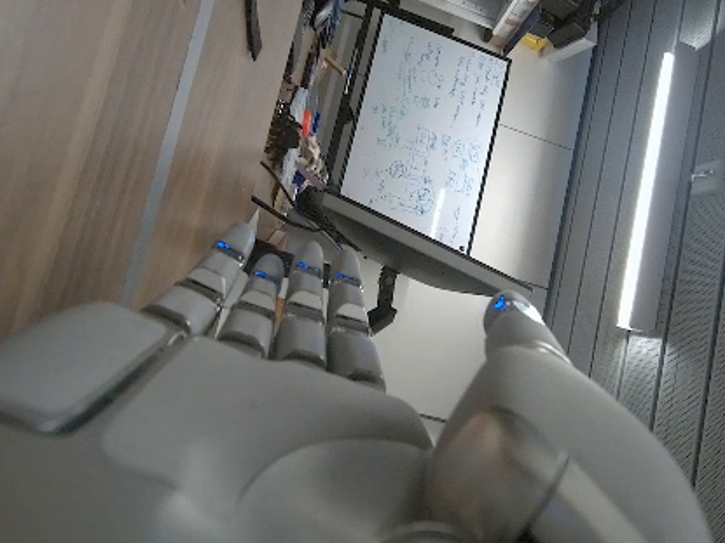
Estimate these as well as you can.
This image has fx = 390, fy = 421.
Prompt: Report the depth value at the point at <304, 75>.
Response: 98.0 centimetres

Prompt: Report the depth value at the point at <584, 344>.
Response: 196.2 centimetres

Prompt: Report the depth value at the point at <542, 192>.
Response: 239.3 centimetres

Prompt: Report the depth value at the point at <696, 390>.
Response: 136.9 centimetres

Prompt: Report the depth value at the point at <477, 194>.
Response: 211.4 centimetres

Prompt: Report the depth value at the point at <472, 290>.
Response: 65.6 centimetres

